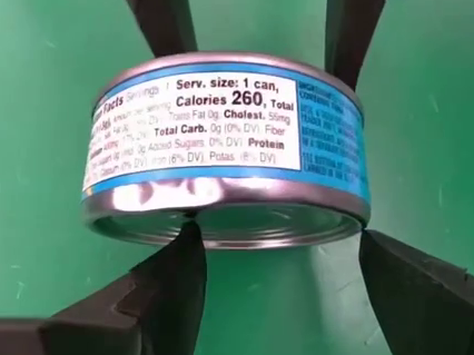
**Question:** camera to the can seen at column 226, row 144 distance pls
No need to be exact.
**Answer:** 8 cm

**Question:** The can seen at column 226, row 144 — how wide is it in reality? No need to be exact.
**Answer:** 7 cm

